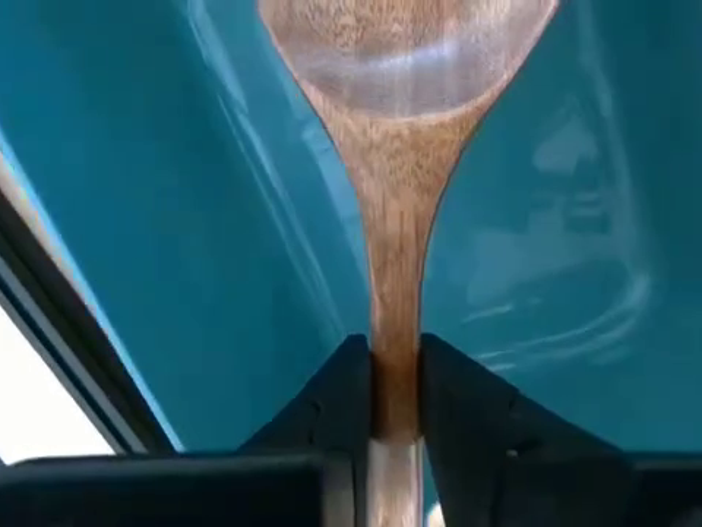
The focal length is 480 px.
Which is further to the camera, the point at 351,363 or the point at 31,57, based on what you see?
the point at 31,57

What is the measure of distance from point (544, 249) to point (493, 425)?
108mm

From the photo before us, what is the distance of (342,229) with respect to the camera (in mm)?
172

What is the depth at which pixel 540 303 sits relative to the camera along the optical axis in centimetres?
16.6

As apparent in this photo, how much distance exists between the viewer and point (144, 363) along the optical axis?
0.12 metres

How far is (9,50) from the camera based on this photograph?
107mm

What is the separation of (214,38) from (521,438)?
15.5cm

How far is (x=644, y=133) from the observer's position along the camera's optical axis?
137 millimetres

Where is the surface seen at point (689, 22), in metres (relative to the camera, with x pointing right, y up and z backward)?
(0.086, 0.061, -0.120)

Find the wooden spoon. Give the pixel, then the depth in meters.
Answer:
(398, 191), 0.084 meters

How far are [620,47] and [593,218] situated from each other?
50 millimetres

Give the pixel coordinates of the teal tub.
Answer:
(167, 221)

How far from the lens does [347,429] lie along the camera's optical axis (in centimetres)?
6.4

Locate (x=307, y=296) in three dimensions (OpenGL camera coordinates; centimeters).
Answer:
(-1.7, -1.3, -18.1)

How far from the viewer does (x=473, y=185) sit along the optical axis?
0.16m

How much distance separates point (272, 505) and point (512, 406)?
1.78 inches

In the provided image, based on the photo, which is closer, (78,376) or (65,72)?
(65,72)

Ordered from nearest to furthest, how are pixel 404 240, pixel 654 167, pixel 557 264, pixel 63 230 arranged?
pixel 404 240 < pixel 63 230 < pixel 654 167 < pixel 557 264

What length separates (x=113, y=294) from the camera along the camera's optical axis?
118 mm
